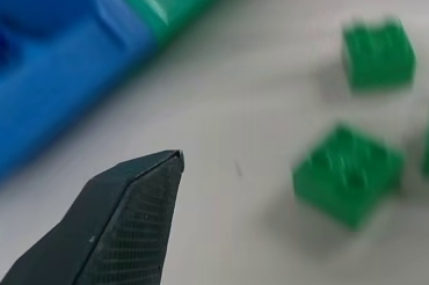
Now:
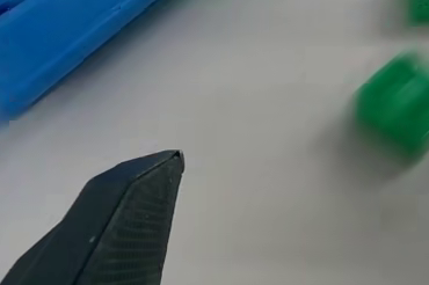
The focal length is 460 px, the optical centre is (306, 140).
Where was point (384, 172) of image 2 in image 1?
[327, 241]
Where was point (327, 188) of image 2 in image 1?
[271, 263]
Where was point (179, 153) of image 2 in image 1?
on the gripper
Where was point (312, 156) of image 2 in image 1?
[255, 232]
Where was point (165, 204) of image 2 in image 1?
on the gripper
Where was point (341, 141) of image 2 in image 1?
[284, 214]
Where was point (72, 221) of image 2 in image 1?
on the gripper
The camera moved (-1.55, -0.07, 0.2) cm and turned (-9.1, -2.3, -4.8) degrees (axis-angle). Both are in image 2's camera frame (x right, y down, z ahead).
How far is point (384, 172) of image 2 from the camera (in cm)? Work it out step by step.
In image 1: (327, 241)
Lens distortion: small
Corrected for the turn = (327, 241) rotated by (9.1, 2.3, 4.8) degrees = (340, 169)
Parallax in x = 340 − 384 = -44 px
Pixels from centre = 340 − 306 = 34 px
Depth = (focal length × move right − pixels from centre × move ahead) / parallax = (460 × (-1.55) − 34 × 0.2) / (-44) = (-713 − 6.8) / (-44) = -719.8 / (-44) = 16.4 cm
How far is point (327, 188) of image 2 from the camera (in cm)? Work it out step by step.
In image 1: (271, 263)
Lens distortion: small
Corrected for the turn = (271, 263) rotated by (9.1, 2.3, 4.8) degrees = (283, 185)
Parallax in x = 283 − 327 = -44 px
Pixels from centre = 283 − 306 = -23 px
Depth = (focal length × move right − pixels from centre × move ahead) / parallax = (460 × (-1.55) − (-23) × 0.2) / (-44) = (-713 − (-4.6)) / (-44) = -708.4 / (-44) = 16.1 cm
